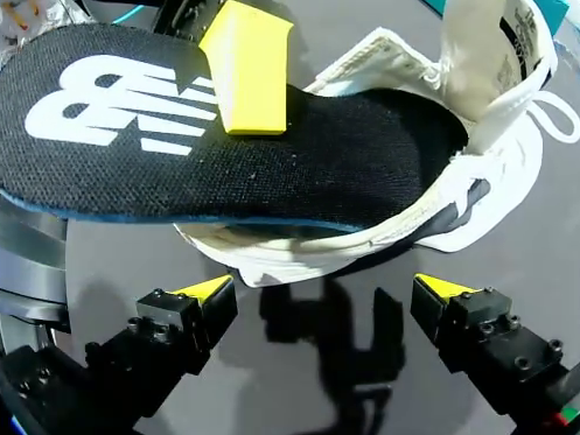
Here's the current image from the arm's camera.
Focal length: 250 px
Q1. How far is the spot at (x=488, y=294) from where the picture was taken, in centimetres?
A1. 6.1

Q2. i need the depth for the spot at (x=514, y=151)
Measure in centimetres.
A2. 11.3

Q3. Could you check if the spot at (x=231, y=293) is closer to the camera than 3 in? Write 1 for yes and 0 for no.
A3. 0

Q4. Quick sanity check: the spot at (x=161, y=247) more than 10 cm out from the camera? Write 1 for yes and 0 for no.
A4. 1

